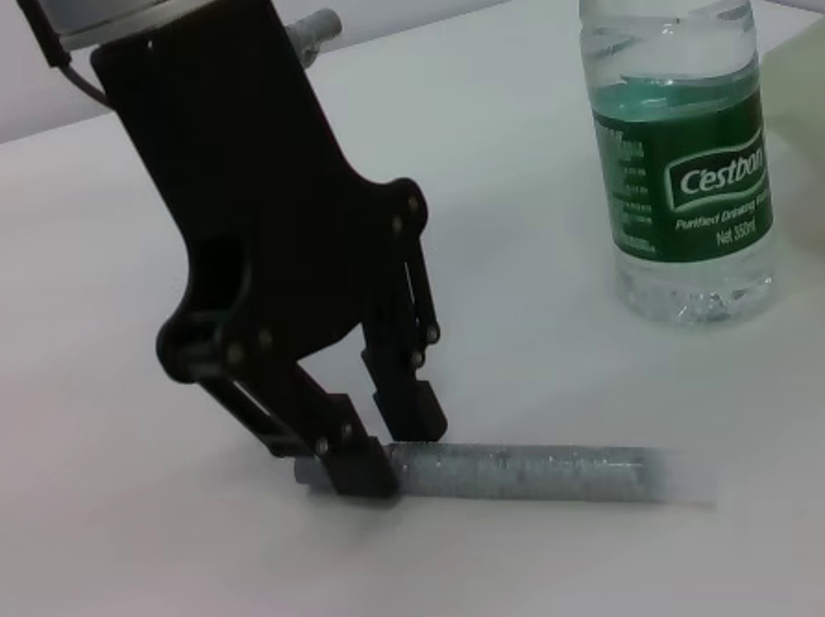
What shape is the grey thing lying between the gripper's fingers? It is a long, thin, roughly cylindrical shape.
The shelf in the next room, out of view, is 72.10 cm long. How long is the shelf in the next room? 72.10 cm
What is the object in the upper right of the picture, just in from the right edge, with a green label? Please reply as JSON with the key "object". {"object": "water bottle"}
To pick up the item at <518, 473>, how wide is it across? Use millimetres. 16 mm
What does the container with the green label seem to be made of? Clear plastic
